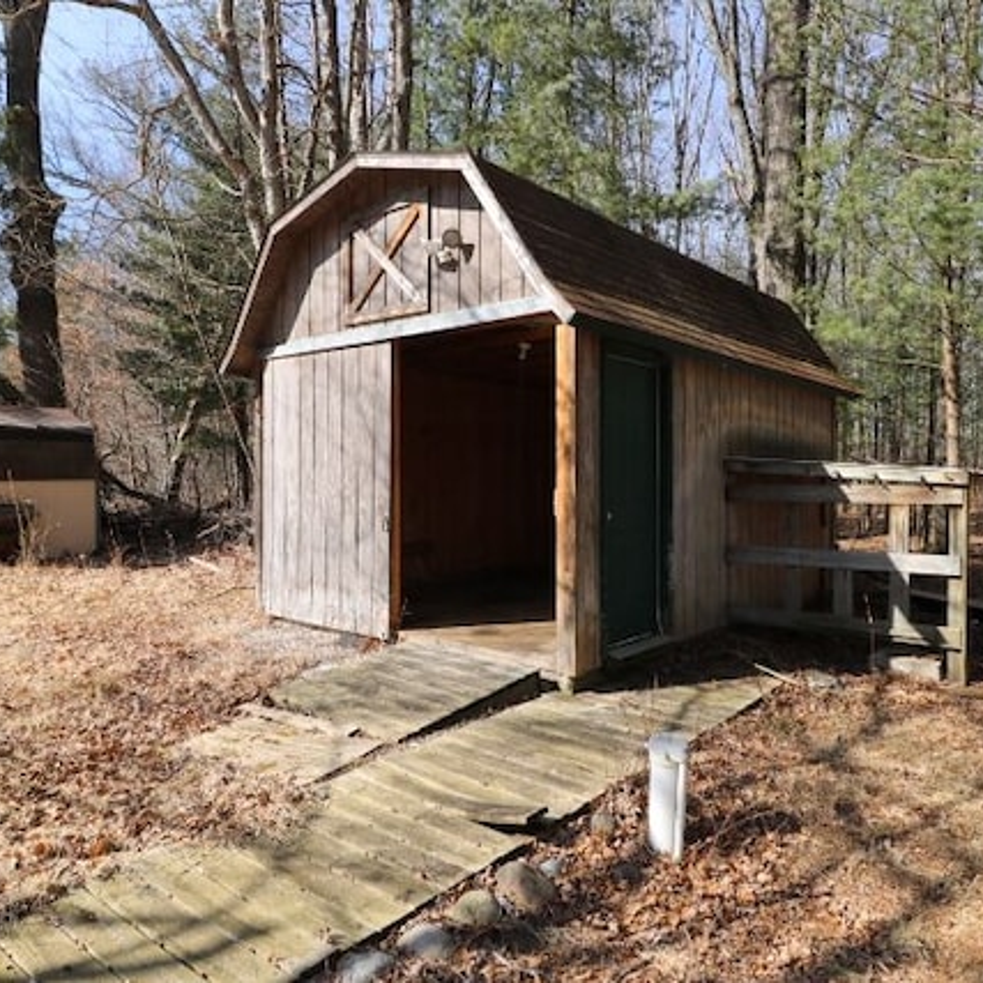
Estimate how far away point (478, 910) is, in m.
3.152
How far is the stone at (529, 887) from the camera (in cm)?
331.8
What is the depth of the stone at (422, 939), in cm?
298.0
